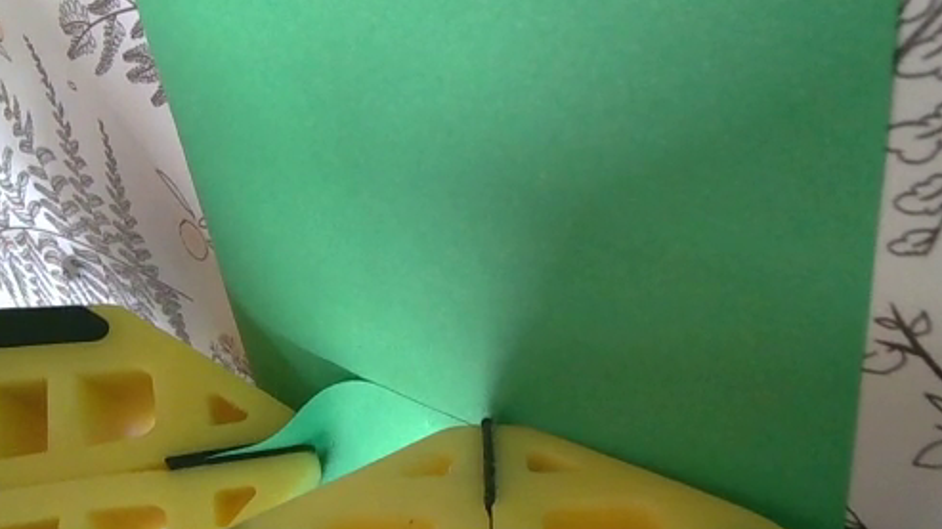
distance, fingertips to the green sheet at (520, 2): 2.3 in.
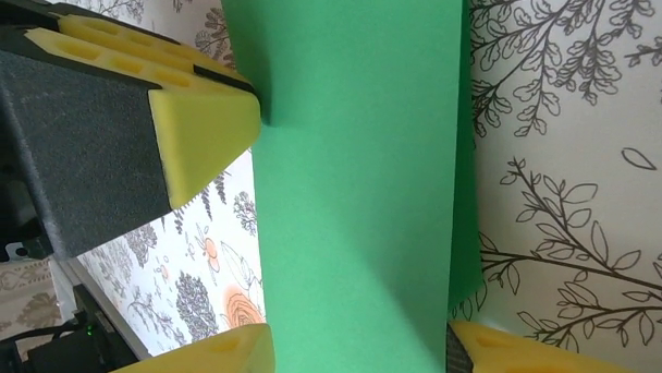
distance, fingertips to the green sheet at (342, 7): 3.2 in.
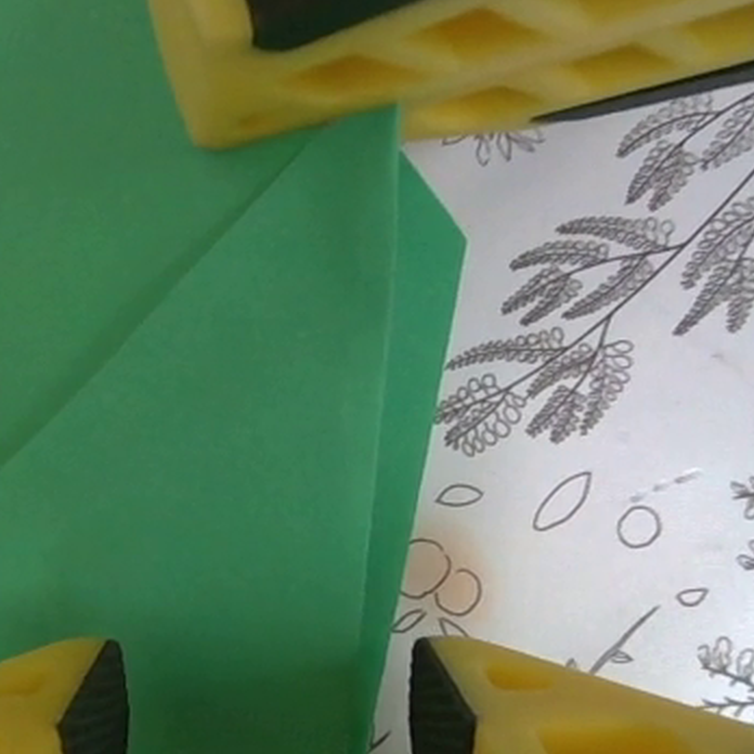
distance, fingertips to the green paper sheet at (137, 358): 1.8 in.
